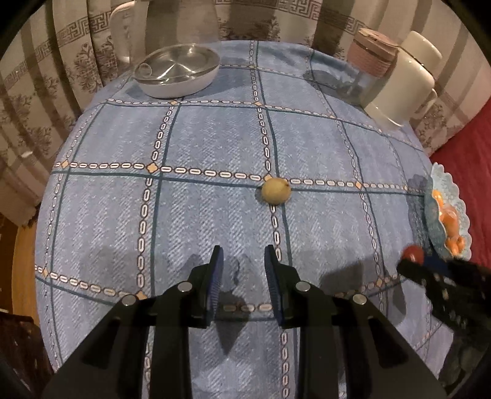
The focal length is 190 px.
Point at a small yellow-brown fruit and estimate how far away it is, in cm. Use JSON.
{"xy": [275, 191], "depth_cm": 17.6}
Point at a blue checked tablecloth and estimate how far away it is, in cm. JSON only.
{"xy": [199, 138], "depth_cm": 21.1}
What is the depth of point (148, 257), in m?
0.149
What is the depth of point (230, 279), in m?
0.155
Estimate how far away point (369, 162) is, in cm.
23.8
